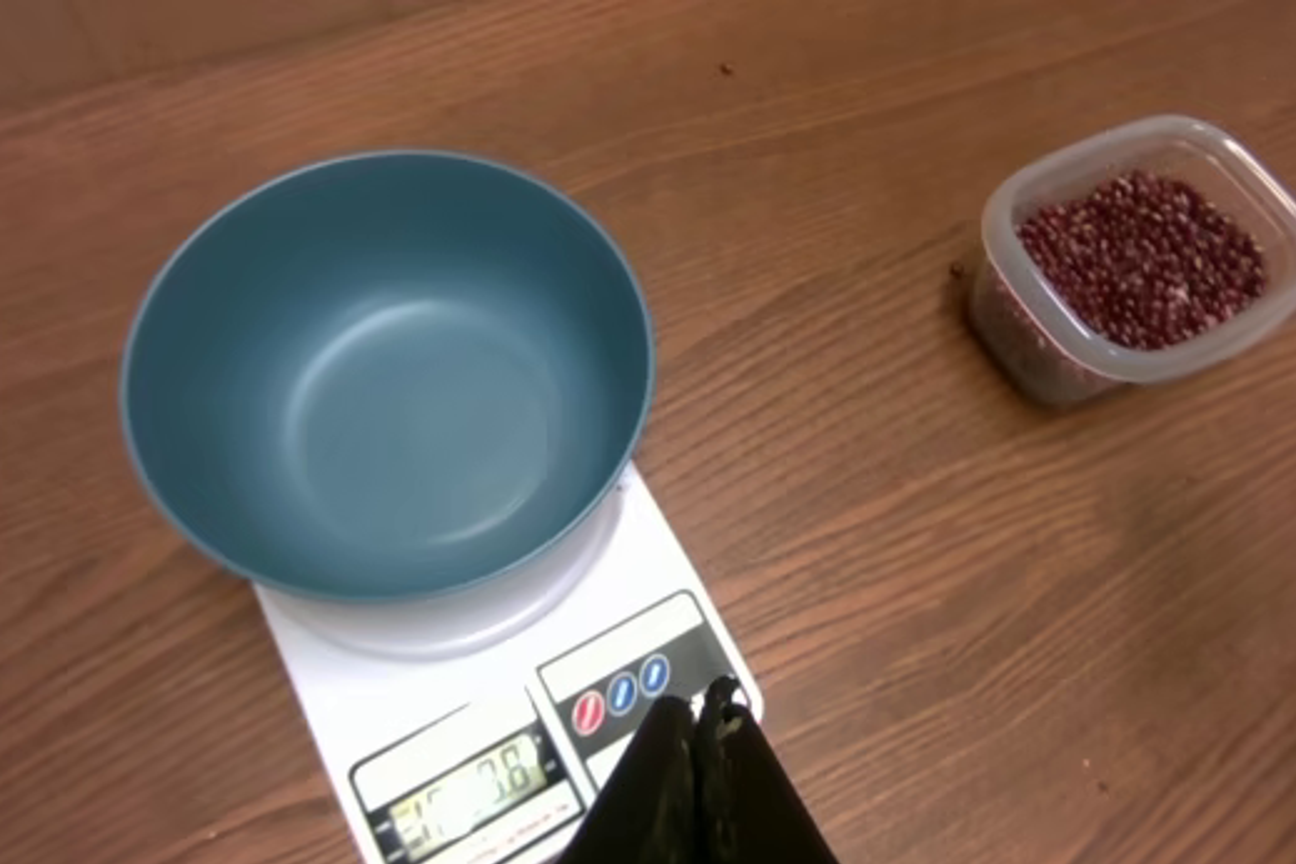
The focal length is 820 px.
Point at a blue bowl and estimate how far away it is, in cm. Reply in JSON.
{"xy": [393, 365], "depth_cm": 32.3}
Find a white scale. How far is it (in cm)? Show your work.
Position in the image: (475, 707)
Edge pixels: (323, 761), (713, 607)
Span in pixels = sqrt((713 - 323)^2 + (761 - 607)^2) = 419 px
True span: about 15.1 cm
Depth = focal length * true span / span in pixels = 820 * 15.1 / 419 = 29.6 cm
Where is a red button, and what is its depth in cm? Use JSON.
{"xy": [593, 707], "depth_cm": 30.6}
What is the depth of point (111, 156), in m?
0.396
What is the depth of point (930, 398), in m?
0.404
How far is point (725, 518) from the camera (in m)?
0.364
